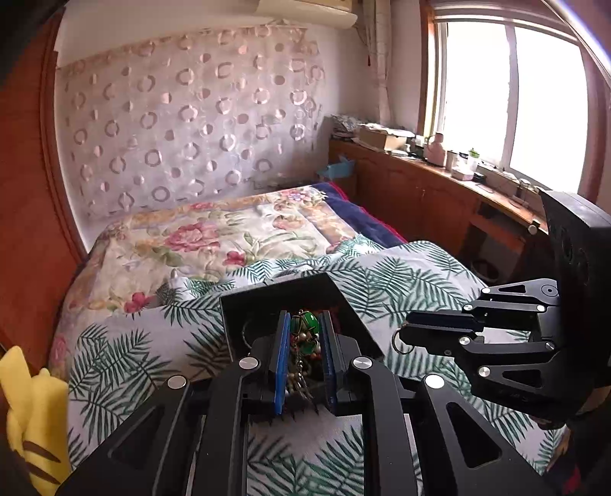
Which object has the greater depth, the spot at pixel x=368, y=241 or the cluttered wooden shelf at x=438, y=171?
the cluttered wooden shelf at x=438, y=171
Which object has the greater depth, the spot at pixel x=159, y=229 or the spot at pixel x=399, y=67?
the spot at pixel x=399, y=67
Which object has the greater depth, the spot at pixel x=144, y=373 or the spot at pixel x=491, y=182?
the spot at pixel x=491, y=182
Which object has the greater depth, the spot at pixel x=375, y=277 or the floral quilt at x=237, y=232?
the floral quilt at x=237, y=232
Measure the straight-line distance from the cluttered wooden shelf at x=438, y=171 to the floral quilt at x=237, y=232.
124.0cm
